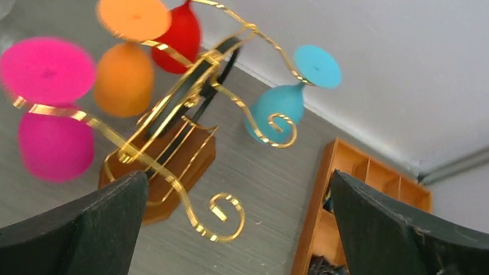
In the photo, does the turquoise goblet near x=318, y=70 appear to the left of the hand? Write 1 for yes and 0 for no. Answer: 0
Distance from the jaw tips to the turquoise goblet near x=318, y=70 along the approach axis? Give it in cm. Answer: ~27.8cm
